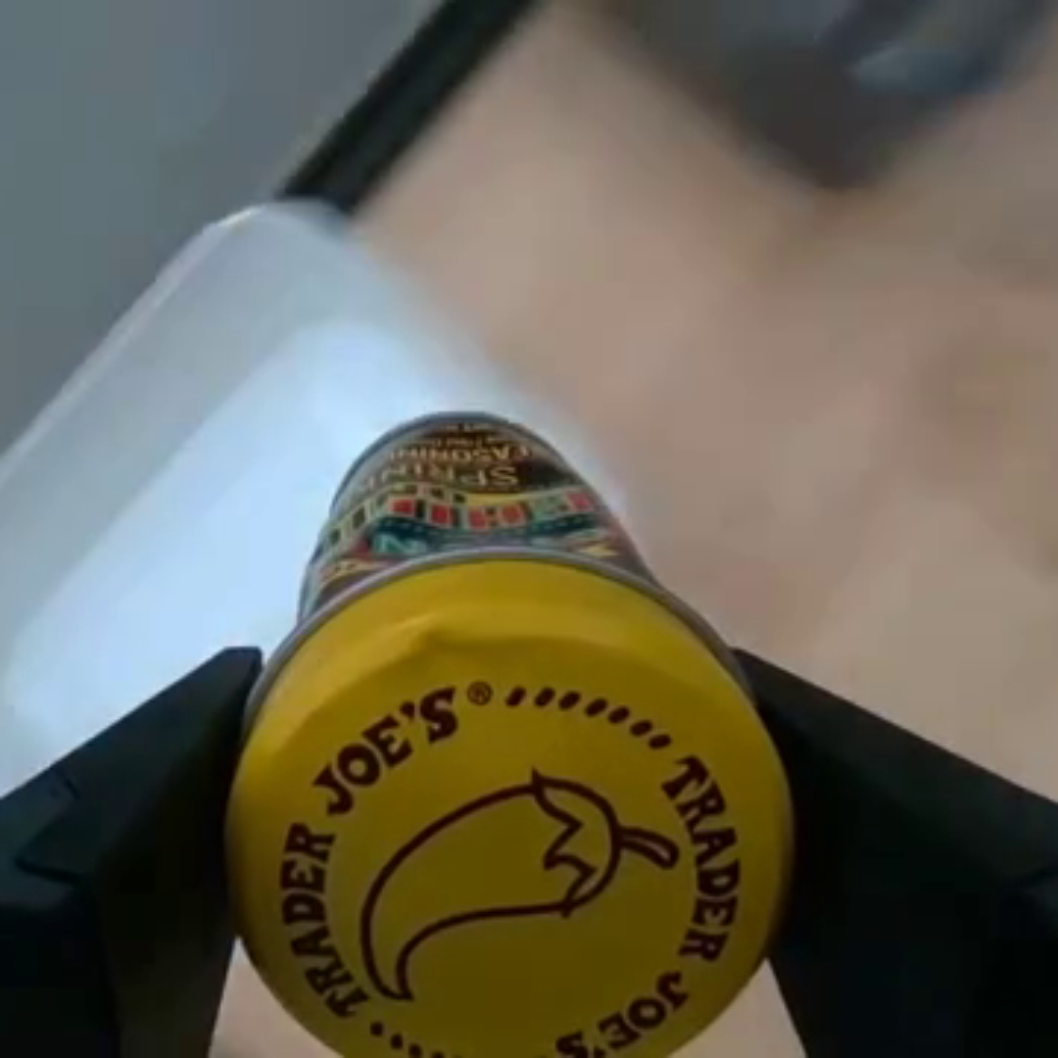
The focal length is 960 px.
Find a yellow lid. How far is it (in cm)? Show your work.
Position in the image: (512, 803)
Edge pixels: (230, 808), (789, 808)
Span in the image = 789 - 230 = 559 px
Real span ≈ 4.5 cm
Distance from the camera = focal length · real span / span in the image = 960 · 4.5 / 559 = 7.7 cm
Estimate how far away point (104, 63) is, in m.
1.23
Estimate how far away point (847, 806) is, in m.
0.07
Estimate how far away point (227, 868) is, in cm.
8.0
